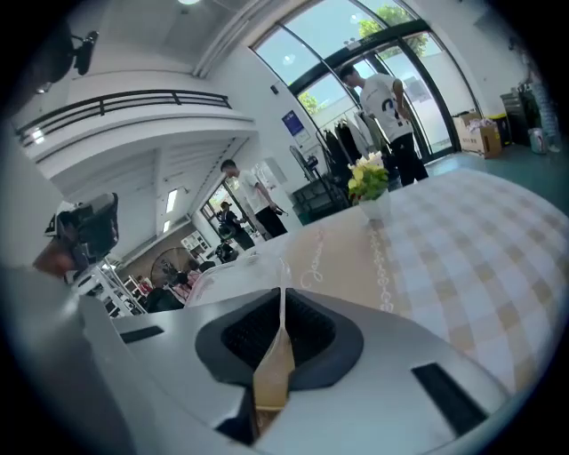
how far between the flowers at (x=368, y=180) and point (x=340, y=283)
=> 0.27 meters.
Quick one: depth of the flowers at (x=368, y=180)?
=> 0.31 meters.
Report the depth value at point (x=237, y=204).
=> 4.64 meters.
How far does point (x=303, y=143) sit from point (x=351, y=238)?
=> 2.79 meters.
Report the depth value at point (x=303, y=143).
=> 2.54 meters.
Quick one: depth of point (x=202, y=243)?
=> 6.39 meters.
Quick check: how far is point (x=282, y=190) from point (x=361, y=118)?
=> 1.96 meters.
